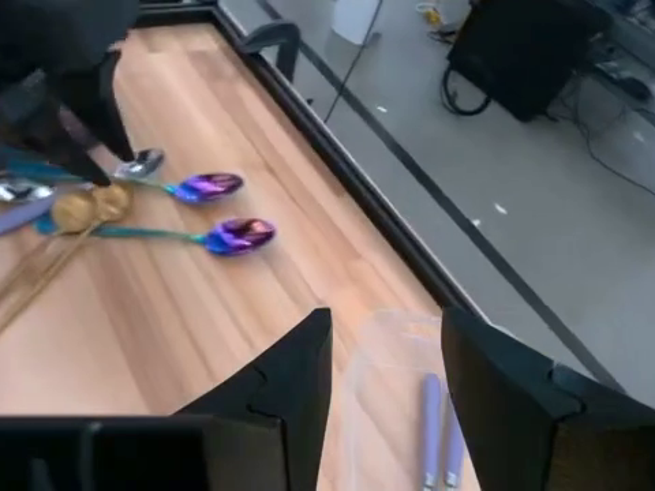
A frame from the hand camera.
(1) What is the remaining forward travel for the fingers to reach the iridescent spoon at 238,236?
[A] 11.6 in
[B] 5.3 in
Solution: [A] 11.6 in
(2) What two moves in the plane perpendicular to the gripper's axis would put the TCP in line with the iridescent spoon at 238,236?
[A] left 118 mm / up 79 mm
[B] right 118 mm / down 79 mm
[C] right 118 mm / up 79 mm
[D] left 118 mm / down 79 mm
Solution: [D] left 118 mm / down 79 mm
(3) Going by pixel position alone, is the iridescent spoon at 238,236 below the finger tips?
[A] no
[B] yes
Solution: [A] no
